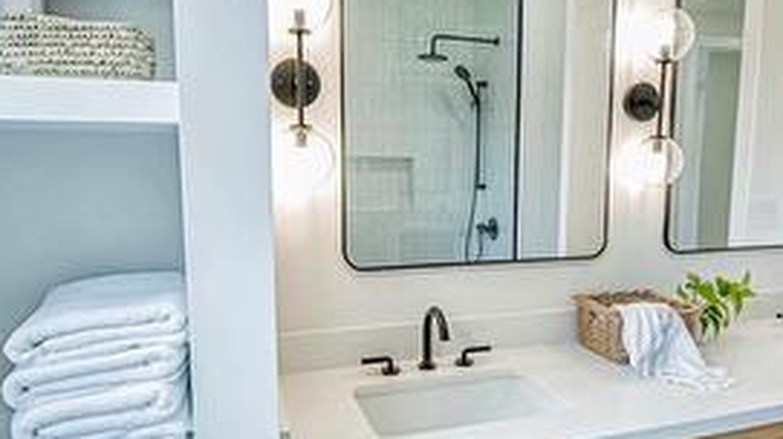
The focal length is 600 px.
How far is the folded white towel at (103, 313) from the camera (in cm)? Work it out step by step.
Endpoints: (6, 340), (186, 298)
Real size ≈ 26.5 cm
Size in pixels = √((186 - 6)² + (340 - 298)²) = 185 px
Distance = focal length × real size / size in pixels = 600 × 26.5 / 185 = 85.9 cm
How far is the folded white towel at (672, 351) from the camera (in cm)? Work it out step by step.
Endpoints: (617, 307), (728, 383)
Real size ≈ 34.5 cm
Size in pixels = √((728 - 617)² + (383 - 307)²) = 135 px
Distance = focal length × real size / size in pixels = 600 × 34.5 / 135 = 153.3 cm
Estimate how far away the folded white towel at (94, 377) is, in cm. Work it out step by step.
Endpoints: (1, 391), (187, 353)
Real size ≈ 26.6 cm
Size in pixels = √((187 - 1)² + (391 - 353)²) = 190 px
Distance = focal length × real size / size in pixels = 600 × 26.6 / 190 = 84.0 cm
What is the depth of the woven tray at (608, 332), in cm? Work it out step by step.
Endpoints: (575, 330), (698, 321)
Real size ≈ 34.4 cm
Size in pixels = √((698 - 575)² + (330 - 321)²) = 123 px
Distance = focal length × real size / size in pixels = 600 × 34.4 / 123 = 167.8 cm
